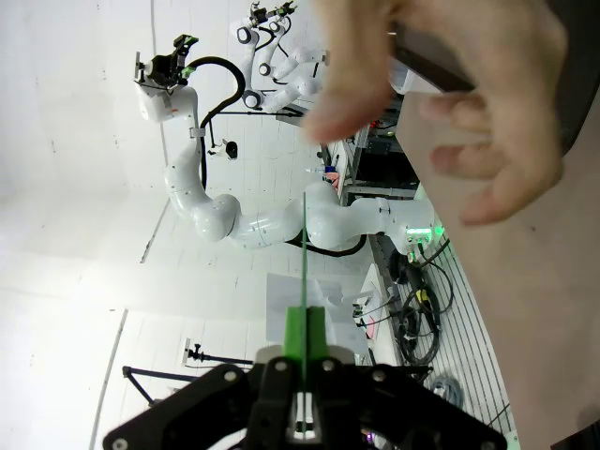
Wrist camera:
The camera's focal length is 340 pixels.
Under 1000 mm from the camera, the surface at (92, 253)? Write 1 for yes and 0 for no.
0
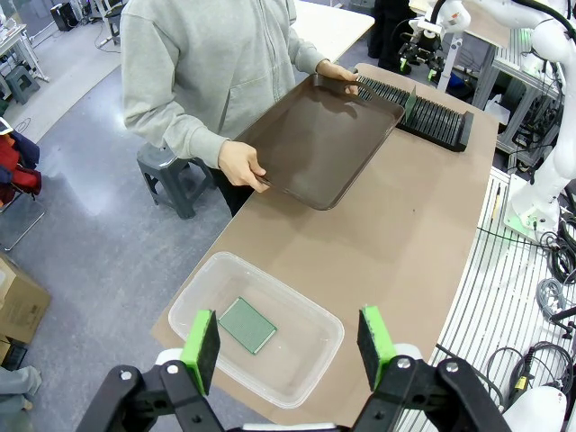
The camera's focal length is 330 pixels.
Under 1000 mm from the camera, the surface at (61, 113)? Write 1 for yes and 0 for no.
0
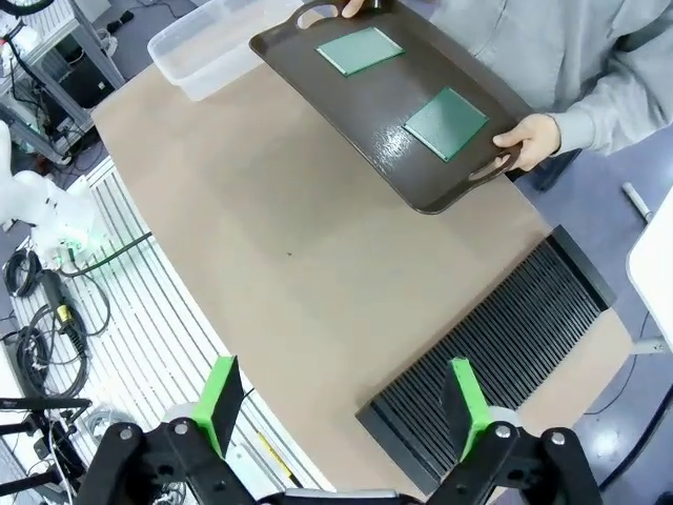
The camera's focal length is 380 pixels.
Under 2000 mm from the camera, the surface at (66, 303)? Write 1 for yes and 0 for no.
1
